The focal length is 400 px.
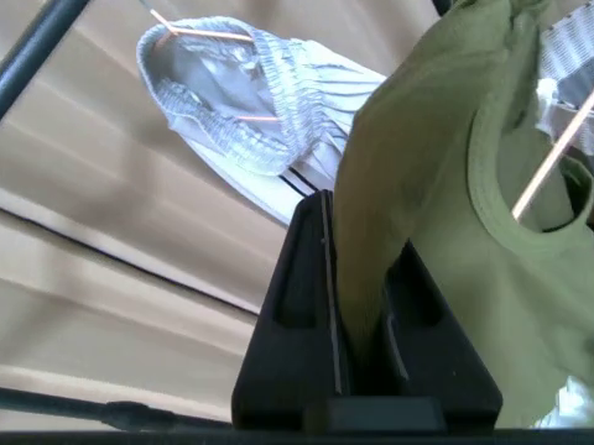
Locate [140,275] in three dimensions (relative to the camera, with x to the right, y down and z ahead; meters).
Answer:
(-0.284, 0.095, 0.734)

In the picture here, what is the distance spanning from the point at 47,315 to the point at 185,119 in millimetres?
466

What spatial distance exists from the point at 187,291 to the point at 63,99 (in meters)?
0.408

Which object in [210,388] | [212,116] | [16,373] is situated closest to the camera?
[212,116]

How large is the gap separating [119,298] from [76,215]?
0.662 ft

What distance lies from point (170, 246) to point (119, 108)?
26.6 cm

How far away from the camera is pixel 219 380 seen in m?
0.990

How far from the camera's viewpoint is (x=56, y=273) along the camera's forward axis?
0.665 meters

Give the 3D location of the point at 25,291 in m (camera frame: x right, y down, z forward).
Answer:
(-0.447, 0.113, 0.669)

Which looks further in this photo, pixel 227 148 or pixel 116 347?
pixel 116 347

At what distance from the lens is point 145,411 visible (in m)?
0.527

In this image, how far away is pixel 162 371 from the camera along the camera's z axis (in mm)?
870

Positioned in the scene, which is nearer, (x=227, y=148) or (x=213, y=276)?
(x=227, y=148)

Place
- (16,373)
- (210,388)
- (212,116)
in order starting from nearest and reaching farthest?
1. (212,116)
2. (16,373)
3. (210,388)

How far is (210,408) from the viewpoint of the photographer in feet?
3.164

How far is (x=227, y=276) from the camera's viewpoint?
2.880ft

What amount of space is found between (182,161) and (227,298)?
334mm

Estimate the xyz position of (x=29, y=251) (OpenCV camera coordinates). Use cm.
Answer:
(-40.6, 4.4, 61.6)

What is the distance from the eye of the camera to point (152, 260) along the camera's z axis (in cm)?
73.1

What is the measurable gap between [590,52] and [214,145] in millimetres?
790

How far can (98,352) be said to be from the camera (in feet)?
2.505

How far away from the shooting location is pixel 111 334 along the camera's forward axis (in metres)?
0.782
